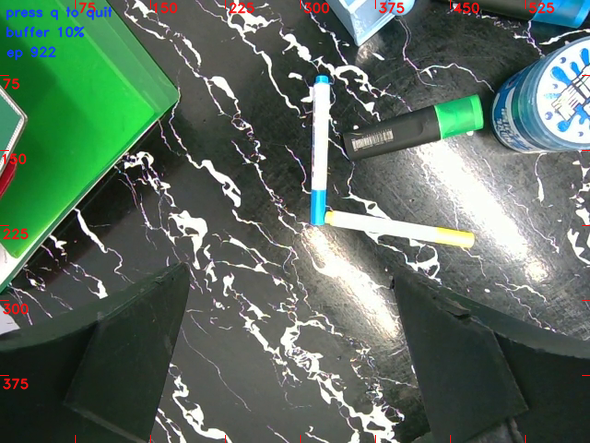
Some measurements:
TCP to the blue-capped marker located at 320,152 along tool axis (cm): 15.9
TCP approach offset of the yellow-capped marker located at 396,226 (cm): 11.5
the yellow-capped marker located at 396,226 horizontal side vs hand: right
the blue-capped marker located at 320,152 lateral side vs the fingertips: right
